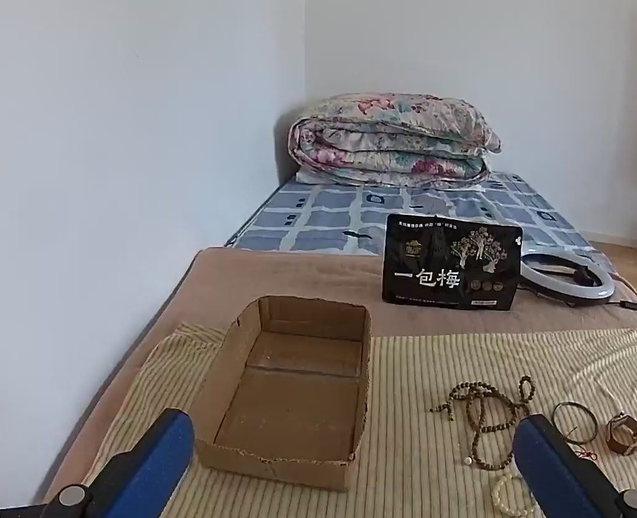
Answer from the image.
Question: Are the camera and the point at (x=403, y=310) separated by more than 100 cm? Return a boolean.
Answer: false

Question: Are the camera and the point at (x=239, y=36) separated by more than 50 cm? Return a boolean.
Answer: true

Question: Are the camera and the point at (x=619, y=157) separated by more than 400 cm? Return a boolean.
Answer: false

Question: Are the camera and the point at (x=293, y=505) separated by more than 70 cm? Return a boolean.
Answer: false

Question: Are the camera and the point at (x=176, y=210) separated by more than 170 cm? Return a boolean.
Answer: false

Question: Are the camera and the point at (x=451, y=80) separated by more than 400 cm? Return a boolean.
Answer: false

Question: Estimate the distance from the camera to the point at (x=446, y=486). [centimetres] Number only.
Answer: 32.9

